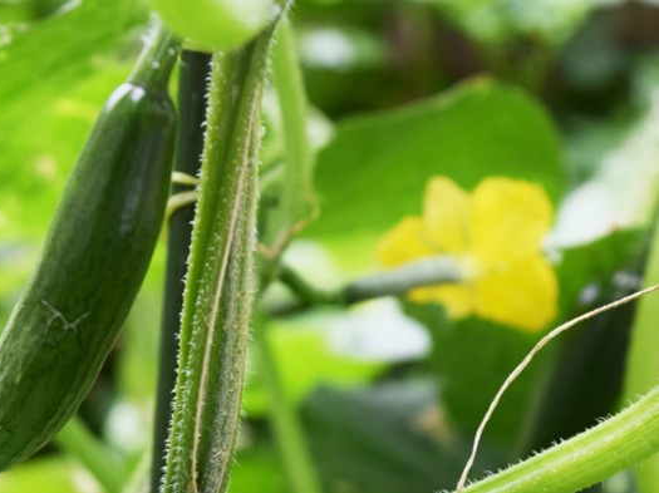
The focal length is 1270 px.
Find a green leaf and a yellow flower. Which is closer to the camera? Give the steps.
Green leaf: pixel (422, 152), depth ≈ 49.6 cm
Yellow flower: pixel (483, 250), depth ≈ 39.3 cm
Depths: 39.3 < 49.6
Closer: yellow flower
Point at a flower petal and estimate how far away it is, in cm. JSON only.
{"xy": [507, 220], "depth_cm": 39.0}
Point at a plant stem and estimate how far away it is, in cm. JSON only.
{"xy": [368, 284], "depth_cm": 36.9}
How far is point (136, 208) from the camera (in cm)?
26.1
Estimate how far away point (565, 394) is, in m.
0.380
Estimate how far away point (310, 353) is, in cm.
63.6
